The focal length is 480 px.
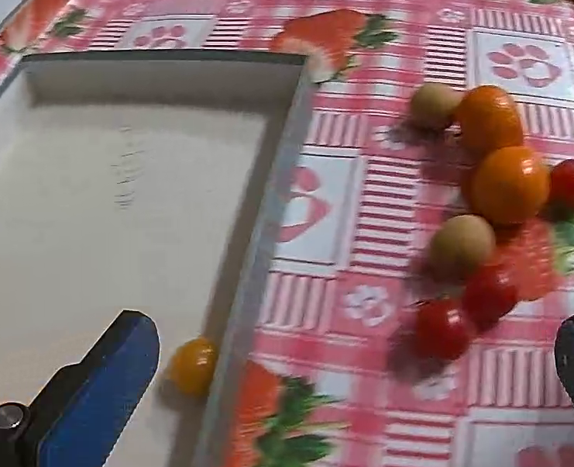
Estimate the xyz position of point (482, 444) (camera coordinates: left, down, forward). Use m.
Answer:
(-0.070, 0.082, 0.157)

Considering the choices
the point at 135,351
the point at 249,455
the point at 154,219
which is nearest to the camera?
the point at 135,351

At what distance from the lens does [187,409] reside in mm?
180

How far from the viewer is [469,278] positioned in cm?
18.4

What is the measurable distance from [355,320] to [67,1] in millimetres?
356

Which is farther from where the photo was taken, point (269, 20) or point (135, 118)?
point (269, 20)

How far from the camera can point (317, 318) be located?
0.645 feet

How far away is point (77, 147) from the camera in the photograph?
0.268 metres

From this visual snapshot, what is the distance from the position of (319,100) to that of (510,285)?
5.93 inches

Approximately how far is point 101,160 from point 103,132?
24mm

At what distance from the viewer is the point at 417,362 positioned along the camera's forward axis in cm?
18.0

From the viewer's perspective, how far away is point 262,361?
0.190 metres

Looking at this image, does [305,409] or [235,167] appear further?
[235,167]

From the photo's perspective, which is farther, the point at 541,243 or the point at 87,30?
the point at 87,30

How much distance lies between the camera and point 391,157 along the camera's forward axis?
0.766 feet

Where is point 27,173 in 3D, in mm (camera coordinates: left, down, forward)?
(162, -32, 264)

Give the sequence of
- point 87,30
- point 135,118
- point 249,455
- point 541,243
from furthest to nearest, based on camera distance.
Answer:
point 87,30 → point 135,118 → point 541,243 → point 249,455

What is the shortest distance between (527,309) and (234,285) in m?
0.126

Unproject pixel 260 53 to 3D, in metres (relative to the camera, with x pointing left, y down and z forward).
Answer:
(0.015, -0.093, 0.239)

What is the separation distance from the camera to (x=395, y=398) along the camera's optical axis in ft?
0.571

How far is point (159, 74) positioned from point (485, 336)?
0.222 meters

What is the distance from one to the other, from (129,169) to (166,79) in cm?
5.9

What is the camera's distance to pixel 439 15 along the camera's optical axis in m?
0.293
